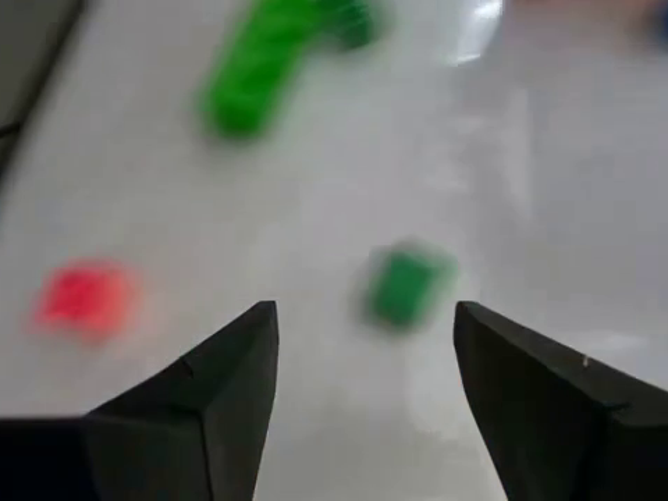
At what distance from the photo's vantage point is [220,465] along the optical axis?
0.066 m

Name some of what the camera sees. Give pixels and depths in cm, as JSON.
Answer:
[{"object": "green cube", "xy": [407, 285], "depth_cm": 20.7}]

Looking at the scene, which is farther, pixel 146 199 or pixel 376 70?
pixel 376 70

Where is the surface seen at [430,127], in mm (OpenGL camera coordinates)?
(60, 76, -281)

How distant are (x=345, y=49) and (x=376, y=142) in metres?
0.081

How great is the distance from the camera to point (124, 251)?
0.258 metres

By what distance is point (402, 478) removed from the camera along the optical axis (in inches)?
8.08

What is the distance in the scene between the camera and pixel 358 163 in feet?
0.896

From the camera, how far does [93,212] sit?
0.881 feet

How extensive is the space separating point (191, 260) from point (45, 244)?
0.299 ft

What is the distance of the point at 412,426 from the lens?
0.214 metres

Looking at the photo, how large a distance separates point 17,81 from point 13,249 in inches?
5.29

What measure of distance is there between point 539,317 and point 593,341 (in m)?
0.027

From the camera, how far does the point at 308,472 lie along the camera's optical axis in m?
0.208

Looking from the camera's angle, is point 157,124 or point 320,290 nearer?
point 320,290

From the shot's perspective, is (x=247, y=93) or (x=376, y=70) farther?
(x=376, y=70)

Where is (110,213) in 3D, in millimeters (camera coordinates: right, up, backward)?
(-134, 22, -268)

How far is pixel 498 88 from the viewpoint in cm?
29.1
